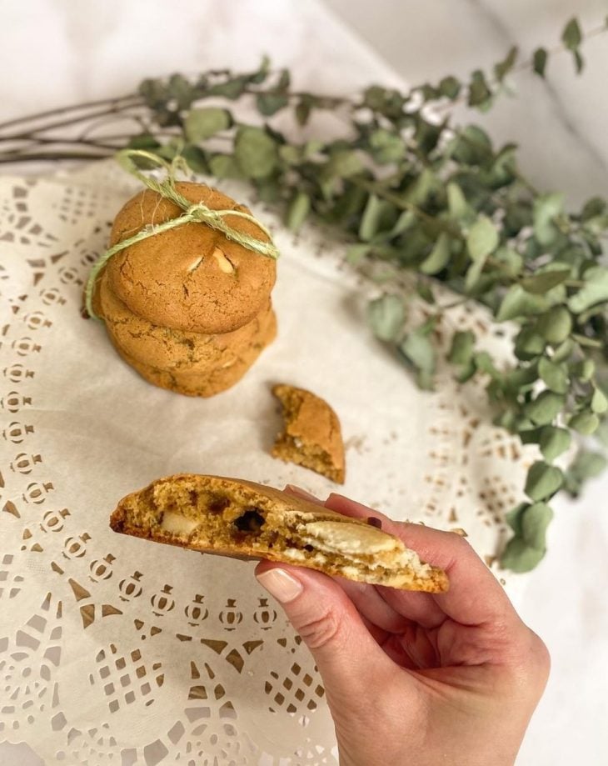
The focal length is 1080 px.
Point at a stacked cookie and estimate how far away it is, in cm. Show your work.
Location: (186, 296)
Opposite edges: (156, 192), (212, 394)
Span in pixels = √((212 - 156)² + (394 - 192)²) = 210 px
Physical span ≈ 7.1 cm
Depth = focal length · physical span / span in pixels = 1080 · 7.1 / 210 = 36.5 cm
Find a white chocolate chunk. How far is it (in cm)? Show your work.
Location: (350, 538)
Opposite edges: (299, 530), (404, 546)
Span in pixels = √((404 - 299)² + (546 - 530)²) = 106 px
Physical span ≈ 3.2 cm
Depth = focal length · physical span / span in pixels = 1080 · 3.2 / 106 = 32.6 cm
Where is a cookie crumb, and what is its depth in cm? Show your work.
Location: (310, 433)
Opposite edges: (282, 383), (339, 483)
Span in pixels = √((339 - 282)² + (483 - 383)²) = 115 px
Physical span ≈ 4.4 cm
Depth = focal length · physical span / span in pixels = 1080 · 4.4 / 115 = 41.3 cm
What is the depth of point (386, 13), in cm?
53.3
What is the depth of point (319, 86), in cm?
53.1
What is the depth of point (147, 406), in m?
0.408
